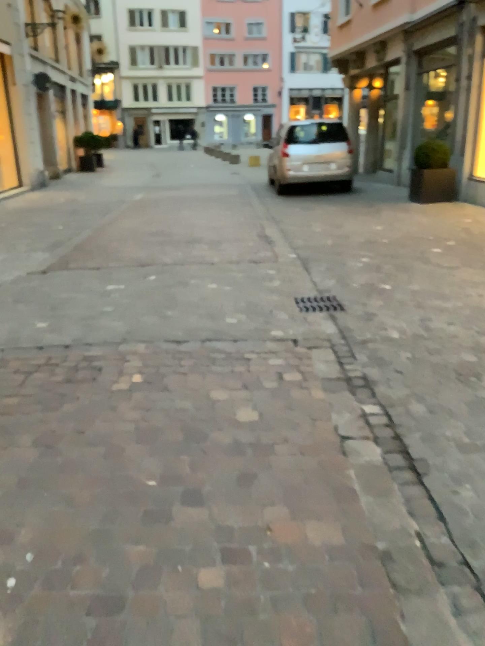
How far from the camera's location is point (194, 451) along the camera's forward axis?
7.75ft

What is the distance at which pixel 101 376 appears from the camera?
3.13 metres

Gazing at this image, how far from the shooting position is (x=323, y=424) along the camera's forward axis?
2.58 meters

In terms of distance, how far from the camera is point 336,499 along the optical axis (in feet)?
6.70

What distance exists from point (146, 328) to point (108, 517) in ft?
6.74

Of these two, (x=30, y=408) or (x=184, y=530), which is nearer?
(x=184, y=530)

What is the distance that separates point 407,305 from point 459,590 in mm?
2826

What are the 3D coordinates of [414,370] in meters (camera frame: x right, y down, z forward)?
(0.99, 0.31, 3.09)

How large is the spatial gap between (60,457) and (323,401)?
1.30 meters

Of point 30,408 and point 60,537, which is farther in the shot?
point 30,408

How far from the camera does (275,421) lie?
2604mm

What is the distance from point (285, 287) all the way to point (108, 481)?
2957mm

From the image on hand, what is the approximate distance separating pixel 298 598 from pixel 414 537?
0.49 meters

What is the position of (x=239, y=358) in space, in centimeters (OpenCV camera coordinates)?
(-1, 26, 333)

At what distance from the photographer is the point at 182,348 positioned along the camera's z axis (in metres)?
3.50

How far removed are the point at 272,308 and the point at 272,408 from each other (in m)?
1.66

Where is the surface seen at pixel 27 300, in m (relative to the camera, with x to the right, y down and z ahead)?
(-1.87, -0.14, 4.74)

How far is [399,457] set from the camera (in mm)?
2287

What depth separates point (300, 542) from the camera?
183 centimetres

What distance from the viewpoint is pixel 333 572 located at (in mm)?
1697

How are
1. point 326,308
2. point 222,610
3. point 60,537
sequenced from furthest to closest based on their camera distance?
1. point 326,308
2. point 60,537
3. point 222,610

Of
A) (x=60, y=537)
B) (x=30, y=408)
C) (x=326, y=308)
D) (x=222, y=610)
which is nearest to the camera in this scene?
(x=222, y=610)

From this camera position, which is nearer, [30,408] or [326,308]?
[30,408]
